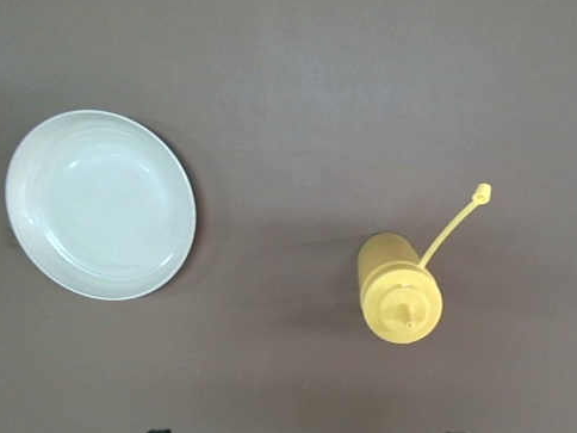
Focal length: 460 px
**Question:** For the cream-white plate located at x=99, y=197 to be kept by the crop, which half of the frame should be trimmed off, left or right?
(A) left
(B) right
**Answer:** (B) right

**Question:** Swinging the camera left or right: which one points it more at the yellow squeeze bottle located at x=402, y=303?
(A) left
(B) right
**Answer:** (B) right

